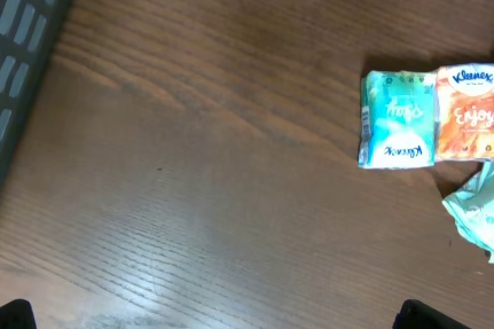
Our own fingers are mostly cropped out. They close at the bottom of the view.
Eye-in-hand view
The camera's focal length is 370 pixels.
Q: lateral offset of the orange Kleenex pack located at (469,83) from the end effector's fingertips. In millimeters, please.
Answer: Best guess: 196 millimeters to the right.
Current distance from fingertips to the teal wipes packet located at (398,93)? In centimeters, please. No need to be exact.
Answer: The fingertips are 26 centimeters from the teal wipes packet located at (398,93).
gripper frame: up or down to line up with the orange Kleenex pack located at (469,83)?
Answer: For pointing at the orange Kleenex pack located at (469,83), the required vertical shift in the gripper's own frame is up.
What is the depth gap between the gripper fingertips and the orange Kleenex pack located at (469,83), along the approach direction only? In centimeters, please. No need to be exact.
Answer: The orange Kleenex pack located at (469,83): 22 centimeters.
